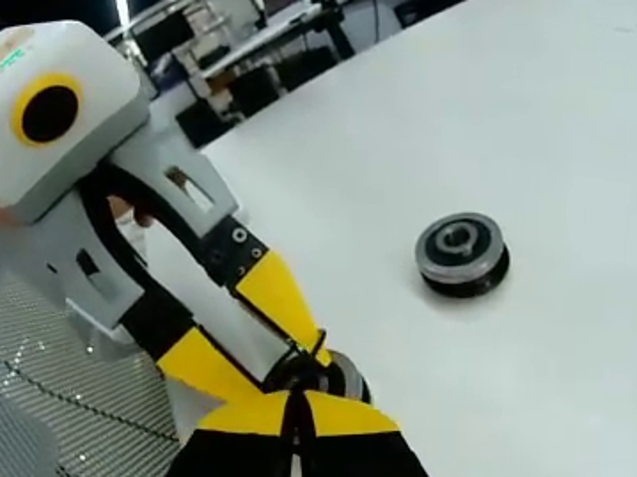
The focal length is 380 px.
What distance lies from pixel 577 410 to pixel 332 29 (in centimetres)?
84.4

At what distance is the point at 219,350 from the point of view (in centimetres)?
12.9

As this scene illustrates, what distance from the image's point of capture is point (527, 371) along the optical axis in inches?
4.73

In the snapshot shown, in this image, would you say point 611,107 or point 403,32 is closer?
point 611,107

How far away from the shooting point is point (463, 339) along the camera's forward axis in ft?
0.476

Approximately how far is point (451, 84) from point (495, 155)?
0.162 meters

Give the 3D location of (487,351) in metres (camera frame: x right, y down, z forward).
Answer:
(0.068, 0.046, 0.136)

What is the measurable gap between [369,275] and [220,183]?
9.5 cm

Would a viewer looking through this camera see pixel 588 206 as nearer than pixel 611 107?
Yes

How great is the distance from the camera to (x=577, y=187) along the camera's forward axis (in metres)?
0.173

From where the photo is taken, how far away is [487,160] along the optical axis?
0.231 metres

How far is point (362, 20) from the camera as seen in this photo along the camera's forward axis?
1.934 metres

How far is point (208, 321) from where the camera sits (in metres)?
0.228

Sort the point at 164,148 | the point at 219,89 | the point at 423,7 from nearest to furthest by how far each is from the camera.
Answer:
the point at 164,148 < the point at 423,7 < the point at 219,89

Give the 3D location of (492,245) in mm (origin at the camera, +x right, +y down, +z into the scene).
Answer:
(76, 4, 153)

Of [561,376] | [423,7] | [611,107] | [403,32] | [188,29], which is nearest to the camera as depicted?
[561,376]

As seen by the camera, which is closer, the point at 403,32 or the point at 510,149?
the point at 510,149

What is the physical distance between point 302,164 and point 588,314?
280mm

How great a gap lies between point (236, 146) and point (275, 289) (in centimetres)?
40.0

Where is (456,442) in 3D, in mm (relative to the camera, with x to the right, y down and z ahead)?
(50, 73, 113)

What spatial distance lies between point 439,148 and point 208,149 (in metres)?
0.396

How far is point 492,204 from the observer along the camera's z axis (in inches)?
7.77

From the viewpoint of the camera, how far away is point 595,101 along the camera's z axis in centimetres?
21.9
